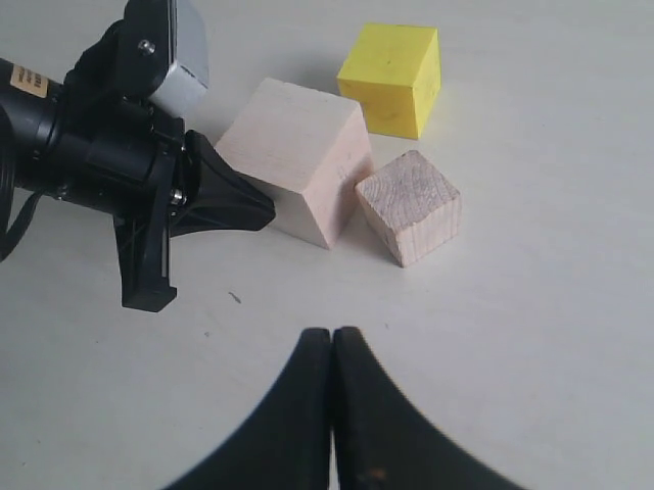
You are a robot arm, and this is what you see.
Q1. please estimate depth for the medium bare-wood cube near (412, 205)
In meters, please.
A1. 0.319

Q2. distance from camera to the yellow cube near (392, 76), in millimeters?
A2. 365

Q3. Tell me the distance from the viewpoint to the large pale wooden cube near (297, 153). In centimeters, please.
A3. 32.4

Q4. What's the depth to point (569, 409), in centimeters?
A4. 28.6

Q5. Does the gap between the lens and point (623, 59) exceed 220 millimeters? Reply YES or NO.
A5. YES.

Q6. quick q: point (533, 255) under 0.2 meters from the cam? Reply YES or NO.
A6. NO.

